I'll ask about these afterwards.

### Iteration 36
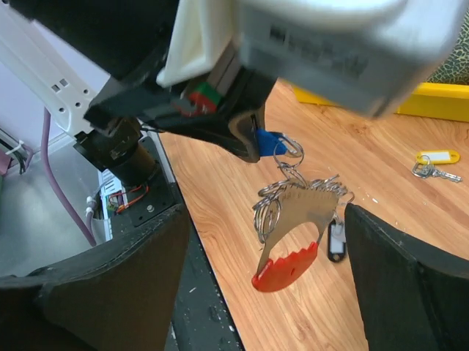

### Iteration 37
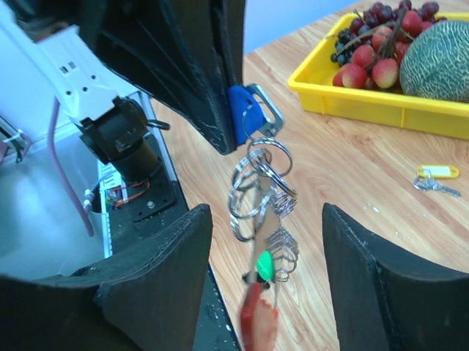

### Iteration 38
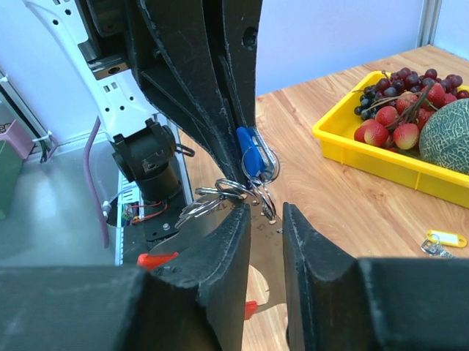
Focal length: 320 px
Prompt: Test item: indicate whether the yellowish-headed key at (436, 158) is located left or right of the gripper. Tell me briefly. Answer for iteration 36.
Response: Going by the photo, right.

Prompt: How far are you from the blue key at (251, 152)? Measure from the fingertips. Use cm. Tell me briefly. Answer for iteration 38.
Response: Approximately 2.9 cm.

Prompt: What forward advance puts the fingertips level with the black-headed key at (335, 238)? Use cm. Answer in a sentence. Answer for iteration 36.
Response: The black-headed key at (335, 238) is 9.1 cm ahead.

